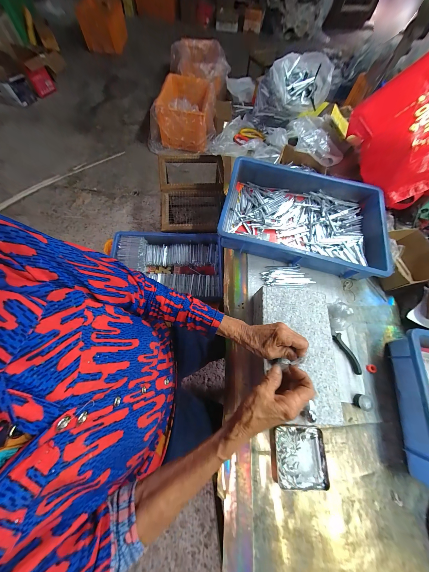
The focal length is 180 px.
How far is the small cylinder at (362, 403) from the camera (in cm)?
39.3
